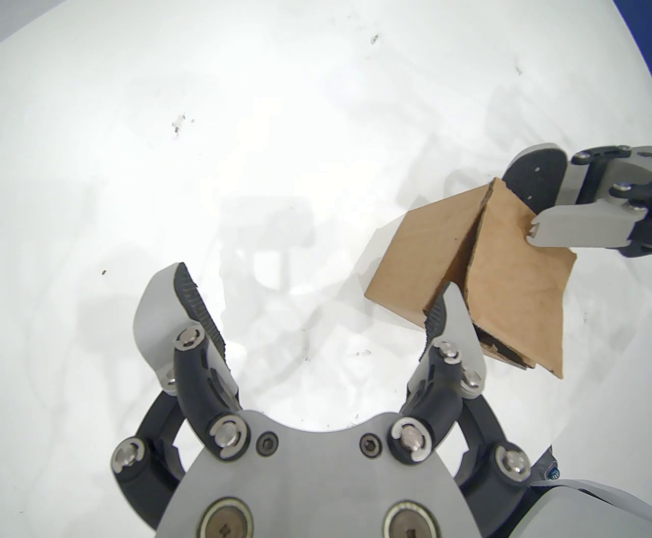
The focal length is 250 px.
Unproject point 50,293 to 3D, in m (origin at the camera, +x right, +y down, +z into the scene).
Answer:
(-0.179, 0.012, 0.152)

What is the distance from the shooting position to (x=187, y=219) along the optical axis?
17.0 centimetres

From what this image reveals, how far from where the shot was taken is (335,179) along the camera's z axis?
0.191 m

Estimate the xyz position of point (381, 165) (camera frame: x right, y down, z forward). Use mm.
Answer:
(53, -90, 199)

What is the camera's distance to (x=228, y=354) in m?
0.178

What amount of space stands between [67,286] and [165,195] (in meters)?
0.089

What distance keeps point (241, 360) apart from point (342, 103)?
215 mm

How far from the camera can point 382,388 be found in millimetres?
204

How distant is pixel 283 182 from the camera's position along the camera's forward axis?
0.183 m

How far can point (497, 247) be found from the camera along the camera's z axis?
12.3cm

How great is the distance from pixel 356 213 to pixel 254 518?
18.3cm

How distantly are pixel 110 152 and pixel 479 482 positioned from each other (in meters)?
0.252

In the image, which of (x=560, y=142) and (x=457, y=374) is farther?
(x=560, y=142)

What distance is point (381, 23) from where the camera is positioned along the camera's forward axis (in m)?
0.196

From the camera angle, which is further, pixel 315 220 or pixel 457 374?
pixel 315 220

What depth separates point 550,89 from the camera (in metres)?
0.236

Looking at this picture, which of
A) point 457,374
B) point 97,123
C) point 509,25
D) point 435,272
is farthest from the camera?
point 509,25

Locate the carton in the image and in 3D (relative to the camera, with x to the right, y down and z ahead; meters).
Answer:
[515, 291], at (0.102, 0.008, 0.121)
